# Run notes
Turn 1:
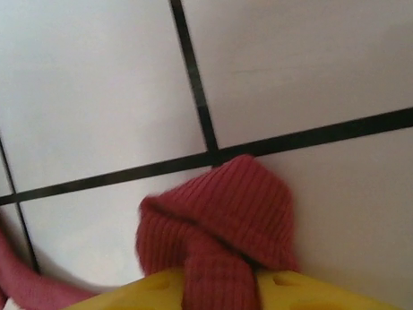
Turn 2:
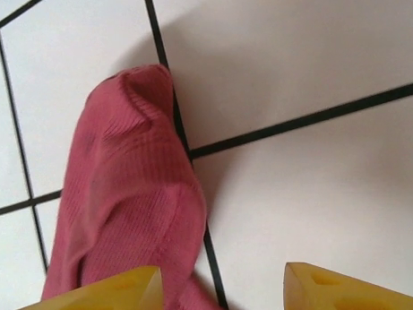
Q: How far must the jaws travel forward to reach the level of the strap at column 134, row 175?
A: 1.0 inches.
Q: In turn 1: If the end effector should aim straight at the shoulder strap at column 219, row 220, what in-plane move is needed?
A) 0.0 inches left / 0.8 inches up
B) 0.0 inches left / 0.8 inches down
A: A
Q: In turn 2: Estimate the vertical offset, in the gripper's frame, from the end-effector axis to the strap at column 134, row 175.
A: 0.7 inches up.
